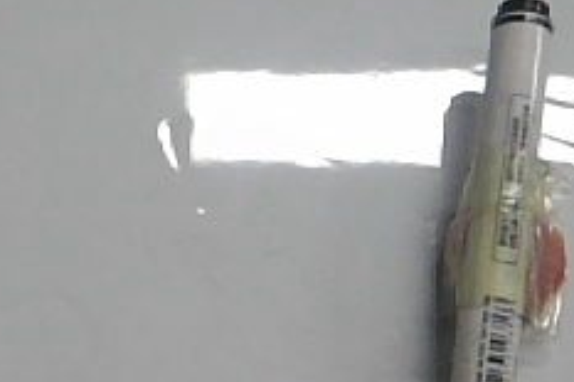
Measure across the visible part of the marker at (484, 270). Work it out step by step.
Real size: about 1.5 cm
Opposite edges: (458, 268), (524, 273)
Apparent size = sqrt((524 - 458)^2 + (273 - 268)^2) = 66 px
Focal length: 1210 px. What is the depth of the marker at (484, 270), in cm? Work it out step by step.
Depth = focal length * real size / apparent size = 1210 * 1.5 / 66 = 27.5 cm
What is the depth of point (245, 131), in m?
0.314
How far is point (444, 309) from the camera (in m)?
0.302
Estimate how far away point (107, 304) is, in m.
0.299
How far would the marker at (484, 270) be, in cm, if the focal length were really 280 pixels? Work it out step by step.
Depth = focal length * real size / apparent size = 280 * 1.5 / 66 = 6.4 cm
